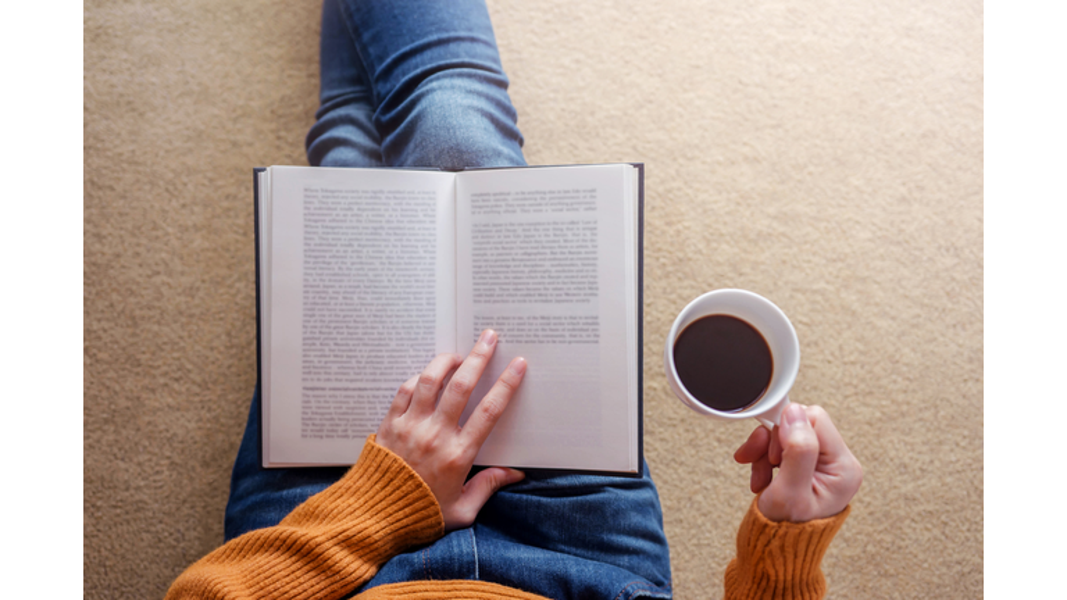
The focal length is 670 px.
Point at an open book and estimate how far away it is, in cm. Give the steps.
Pixel: (442, 295)
Opposite edges: (259, 295), (639, 314)
Span in pixels = √((639 − 259)² + (314 − 295)²) = 380 px
Actual span ≈ 27.7 cm
Distance from the camera = focal length × actual span / span in pixels = 670 × 27.7 / 380 = 48.8 cm
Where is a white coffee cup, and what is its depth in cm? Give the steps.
Pixel: (770, 334)
Opposite edges: (700, 296), (784, 409)
Span in pixels = √((784 − 700)² + (409 − 296)²) = 141 px
Actual span ≈ 9.1 cm
Distance from the camera = focal length × actual span / span in pixels = 670 × 9.1 / 141 = 43.2 cm
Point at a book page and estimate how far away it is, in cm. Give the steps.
Pixel: (553, 310)
Opposite edges: (536, 168), (573, 465)
Span in pixels = √((573 − 536)² + (465 − 168)²) = 299 px
Actual span ≈ 21.6 cm
Distance from the camera = focal length × actual span / span in pixels = 670 × 21.6 / 299 = 48.4 cm
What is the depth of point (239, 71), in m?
0.691
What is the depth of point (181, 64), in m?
0.686
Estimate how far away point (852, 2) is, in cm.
70.7
